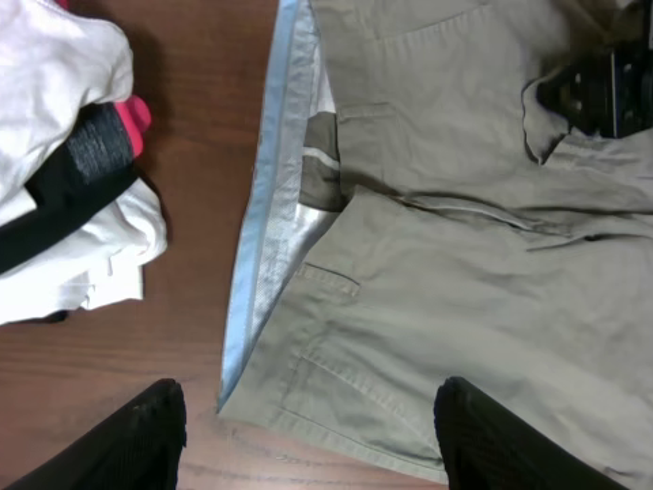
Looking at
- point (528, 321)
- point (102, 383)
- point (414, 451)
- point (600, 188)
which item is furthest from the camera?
point (600, 188)

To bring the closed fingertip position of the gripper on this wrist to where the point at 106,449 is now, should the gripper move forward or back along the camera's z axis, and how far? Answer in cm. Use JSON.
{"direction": "back", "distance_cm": 3.3}

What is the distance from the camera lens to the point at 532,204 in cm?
40.8

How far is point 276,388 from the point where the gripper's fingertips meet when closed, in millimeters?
265

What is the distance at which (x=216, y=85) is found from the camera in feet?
1.240

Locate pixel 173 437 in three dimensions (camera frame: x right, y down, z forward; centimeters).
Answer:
(-3.1, 3.9, 8.8)

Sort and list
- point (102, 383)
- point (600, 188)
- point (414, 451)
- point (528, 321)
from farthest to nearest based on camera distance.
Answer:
point (600, 188)
point (528, 321)
point (414, 451)
point (102, 383)

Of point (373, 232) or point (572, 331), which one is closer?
point (373, 232)

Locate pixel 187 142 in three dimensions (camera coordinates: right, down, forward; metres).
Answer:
(-0.117, -0.086, 0.366)

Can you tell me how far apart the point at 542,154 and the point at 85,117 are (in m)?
0.382

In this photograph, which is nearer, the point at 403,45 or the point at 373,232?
the point at 373,232

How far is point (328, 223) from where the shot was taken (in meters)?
0.370

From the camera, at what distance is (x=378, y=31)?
40.8cm

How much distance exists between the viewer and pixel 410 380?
14.35 inches

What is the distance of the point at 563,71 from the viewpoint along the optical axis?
0.358 metres

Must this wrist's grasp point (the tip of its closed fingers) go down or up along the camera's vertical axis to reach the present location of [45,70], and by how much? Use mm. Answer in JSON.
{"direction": "up", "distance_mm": 132}

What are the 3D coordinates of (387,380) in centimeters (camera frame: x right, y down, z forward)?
(4.9, 11.0, 36.1)

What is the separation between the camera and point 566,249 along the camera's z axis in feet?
1.332

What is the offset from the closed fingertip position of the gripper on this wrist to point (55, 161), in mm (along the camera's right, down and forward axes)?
(-159, -84, 164)

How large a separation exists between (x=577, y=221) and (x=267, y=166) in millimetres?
288

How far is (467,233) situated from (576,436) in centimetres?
19.6

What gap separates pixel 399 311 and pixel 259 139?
18.7 centimetres

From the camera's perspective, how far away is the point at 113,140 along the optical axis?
0.910 ft

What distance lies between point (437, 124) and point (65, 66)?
296 mm

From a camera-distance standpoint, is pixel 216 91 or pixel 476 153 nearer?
pixel 216 91

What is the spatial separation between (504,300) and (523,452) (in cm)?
35.0

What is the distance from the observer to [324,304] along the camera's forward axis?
363 mm
